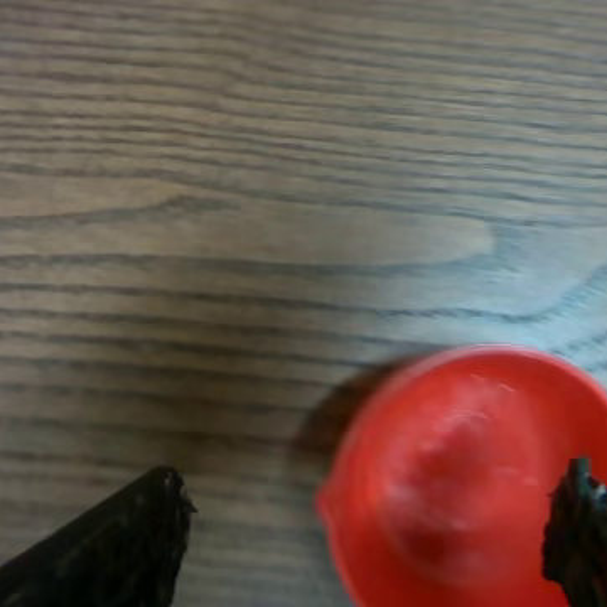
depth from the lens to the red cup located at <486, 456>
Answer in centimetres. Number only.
13.5
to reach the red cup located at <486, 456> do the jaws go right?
yes
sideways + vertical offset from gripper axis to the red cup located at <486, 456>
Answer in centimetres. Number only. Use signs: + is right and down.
[2.7, 2.1]
